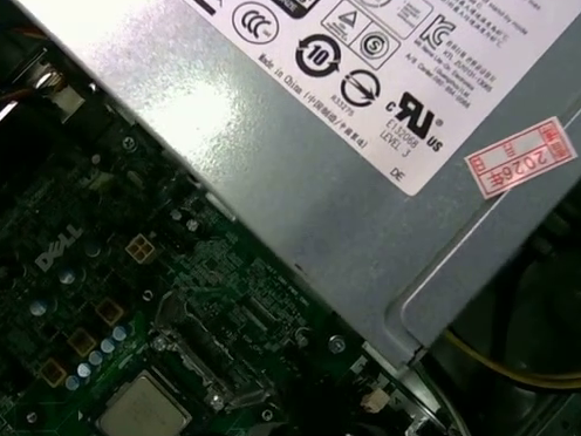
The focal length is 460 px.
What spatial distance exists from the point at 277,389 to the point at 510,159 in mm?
164

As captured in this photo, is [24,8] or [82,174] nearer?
[24,8]

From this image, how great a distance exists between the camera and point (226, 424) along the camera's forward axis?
20.3 cm

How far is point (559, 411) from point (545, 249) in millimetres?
72

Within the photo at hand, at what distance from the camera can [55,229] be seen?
0.214m

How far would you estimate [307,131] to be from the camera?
70mm

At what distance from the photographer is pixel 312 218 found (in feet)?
0.226

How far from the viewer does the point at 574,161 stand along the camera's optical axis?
68 mm

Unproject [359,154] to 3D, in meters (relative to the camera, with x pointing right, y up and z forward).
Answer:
(0.010, 0.010, 0.069)

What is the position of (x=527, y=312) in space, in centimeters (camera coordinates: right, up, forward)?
(11.0, -4.4, 21.4)

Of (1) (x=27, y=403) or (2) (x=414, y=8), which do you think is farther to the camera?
(1) (x=27, y=403)

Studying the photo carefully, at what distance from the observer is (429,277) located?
67 millimetres

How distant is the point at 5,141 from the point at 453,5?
0.586 ft

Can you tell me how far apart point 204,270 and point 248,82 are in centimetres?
15.0

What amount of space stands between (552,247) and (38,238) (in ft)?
0.785

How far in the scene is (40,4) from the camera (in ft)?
0.242

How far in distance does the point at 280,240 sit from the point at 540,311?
0.626 ft

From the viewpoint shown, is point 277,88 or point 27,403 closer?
point 277,88

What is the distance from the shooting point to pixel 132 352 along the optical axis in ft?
0.677

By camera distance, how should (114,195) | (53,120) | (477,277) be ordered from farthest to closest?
(114,195) → (53,120) → (477,277)

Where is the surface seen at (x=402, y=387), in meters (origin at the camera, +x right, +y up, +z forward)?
(0.049, -0.075, 0.205)

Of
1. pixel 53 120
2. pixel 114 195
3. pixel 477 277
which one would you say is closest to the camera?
pixel 477 277

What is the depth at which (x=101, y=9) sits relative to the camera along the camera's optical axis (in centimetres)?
7.3
